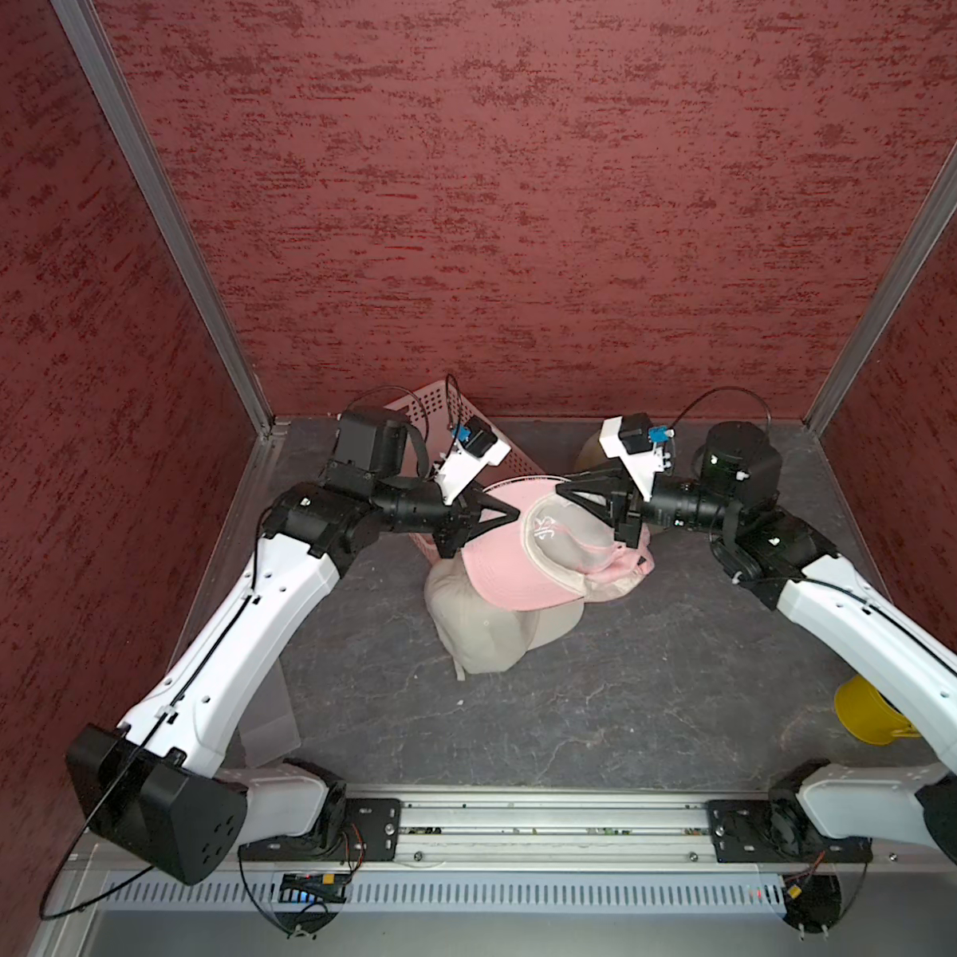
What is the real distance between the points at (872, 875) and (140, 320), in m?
1.254
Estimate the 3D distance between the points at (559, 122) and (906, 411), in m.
0.753
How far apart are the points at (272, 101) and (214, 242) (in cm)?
26.4
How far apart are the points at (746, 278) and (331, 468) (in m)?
0.811
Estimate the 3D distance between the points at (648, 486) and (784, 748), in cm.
50.4
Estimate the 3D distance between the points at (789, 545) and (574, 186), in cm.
62.9
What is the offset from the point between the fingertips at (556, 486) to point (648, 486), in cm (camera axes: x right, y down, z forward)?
9.2, -0.1, -6.2
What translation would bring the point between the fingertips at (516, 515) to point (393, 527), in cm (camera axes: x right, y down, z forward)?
-12.8, 0.6, -8.9
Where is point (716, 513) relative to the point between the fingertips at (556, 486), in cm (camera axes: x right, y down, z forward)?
15.1, 2.5, -9.7
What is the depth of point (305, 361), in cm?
115.8
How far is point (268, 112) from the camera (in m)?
0.810
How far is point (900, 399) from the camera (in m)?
1.010
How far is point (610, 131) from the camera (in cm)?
82.5
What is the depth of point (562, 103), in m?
0.791
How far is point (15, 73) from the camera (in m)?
0.651
